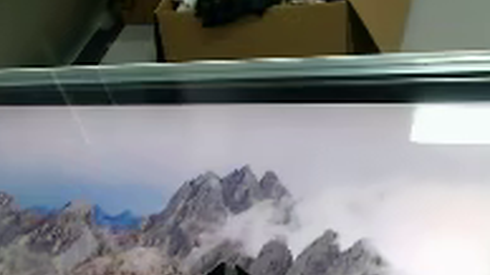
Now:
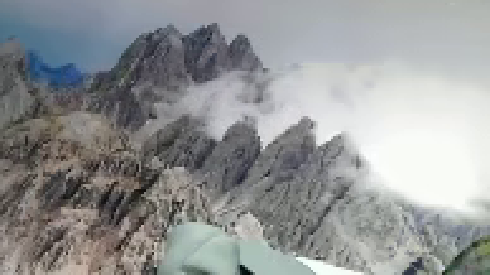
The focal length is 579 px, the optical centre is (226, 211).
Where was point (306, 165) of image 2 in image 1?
[333, 268]
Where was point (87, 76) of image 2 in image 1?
[141, 219]
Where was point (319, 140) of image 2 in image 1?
[342, 246]
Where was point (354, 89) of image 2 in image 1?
[369, 202]
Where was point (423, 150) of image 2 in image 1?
[436, 244]
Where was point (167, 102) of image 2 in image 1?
[210, 231]
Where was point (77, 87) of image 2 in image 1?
[133, 228]
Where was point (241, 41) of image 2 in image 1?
[269, 176]
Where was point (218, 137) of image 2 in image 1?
[254, 254]
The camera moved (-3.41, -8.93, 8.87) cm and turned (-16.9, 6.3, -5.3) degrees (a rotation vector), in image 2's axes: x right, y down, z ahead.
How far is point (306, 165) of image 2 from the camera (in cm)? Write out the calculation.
Match in image 1: (333, 268)
Lens distortion: small
Corrected for the turn = (333, 268) rotated by (16.9, -6.3, 5.3) degrees = (271, 103)
Parallax in y = 103 - 165 = -62 px
Pixels from centre = 103 - 211 = -108 px
Depth = (focal length × move down - pixels from centre × move ahead) / parallax = (579 × (-8.93) - (-108) × 8.87) / (-62) = (-5170.47 - (-957.96)) / (-62) = -4212.51 / (-62) = 67.9 cm
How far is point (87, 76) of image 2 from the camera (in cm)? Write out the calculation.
Match in image 1: (141, 219)
Lens distortion: small
Corrected for the turn = (141, 219) rotated by (16.9, -6.3, 5.3) degrees = (77, 30)
Parallax in y = 30 - 76 = -46 px
Pixels from centre = 30 - 211 = -181 px
Depth = (focal length × move down - pixels from centre × move ahead) / parallax = (579 × (-8.93) - (-181) × 8.87) / (-46) = (-5170.47 - (-1605.47)) / (-46) = -3565 / (-46) = 77.5 cm
